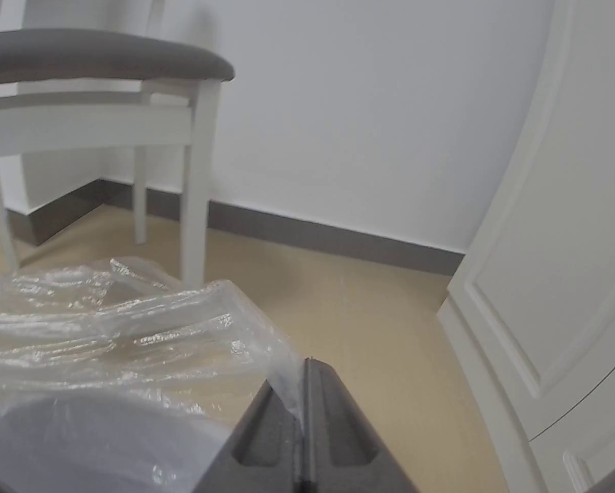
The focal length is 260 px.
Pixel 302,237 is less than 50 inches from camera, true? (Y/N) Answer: Y.
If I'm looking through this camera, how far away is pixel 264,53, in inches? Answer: 20.8 inches.
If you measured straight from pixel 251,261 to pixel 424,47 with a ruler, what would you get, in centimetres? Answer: 70.2 centimetres.
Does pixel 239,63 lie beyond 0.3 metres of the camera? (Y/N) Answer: Y.
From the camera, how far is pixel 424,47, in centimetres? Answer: 50.7 centimetres.
